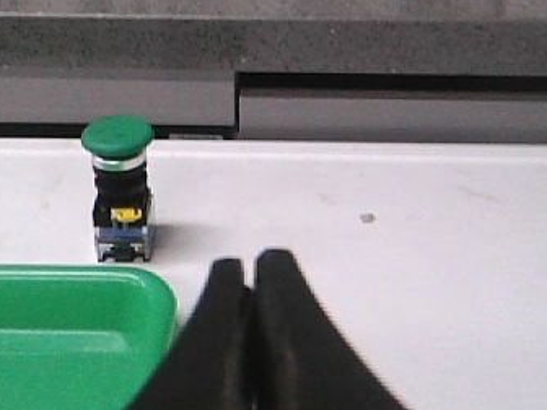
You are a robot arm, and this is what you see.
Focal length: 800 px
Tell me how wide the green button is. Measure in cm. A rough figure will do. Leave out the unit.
4
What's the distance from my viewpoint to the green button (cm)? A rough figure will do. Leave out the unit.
42
